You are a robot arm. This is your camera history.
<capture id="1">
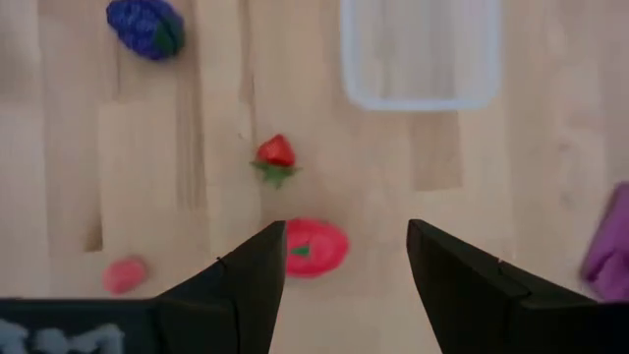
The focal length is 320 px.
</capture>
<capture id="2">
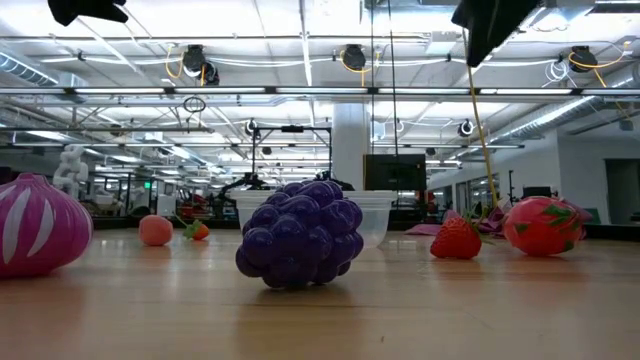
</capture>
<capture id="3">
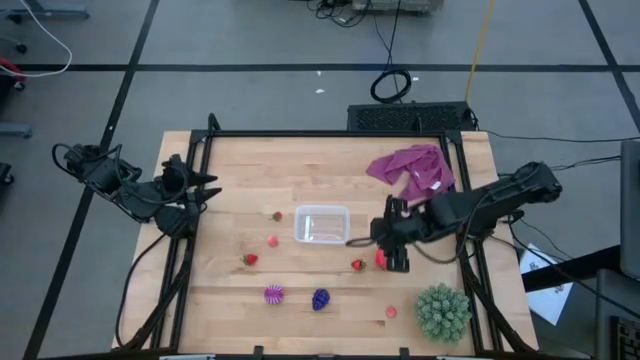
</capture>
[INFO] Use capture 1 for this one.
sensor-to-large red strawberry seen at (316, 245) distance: 24 cm
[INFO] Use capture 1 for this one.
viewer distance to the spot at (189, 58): 28 cm
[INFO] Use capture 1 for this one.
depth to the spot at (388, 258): 29 cm
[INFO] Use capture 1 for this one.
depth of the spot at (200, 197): 28 cm
